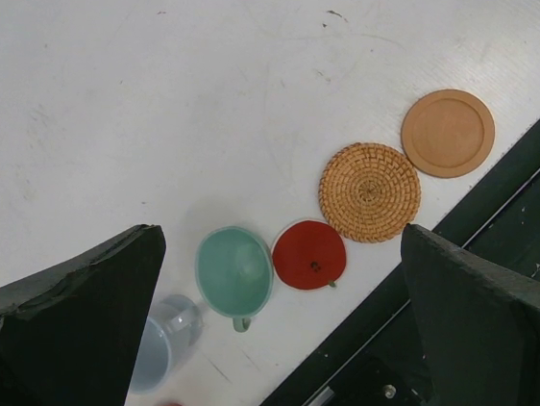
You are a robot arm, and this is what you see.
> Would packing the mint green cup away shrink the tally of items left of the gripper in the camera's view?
yes
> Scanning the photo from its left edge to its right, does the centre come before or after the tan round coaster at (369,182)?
before
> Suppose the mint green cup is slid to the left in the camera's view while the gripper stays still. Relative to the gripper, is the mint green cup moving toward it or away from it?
away from it
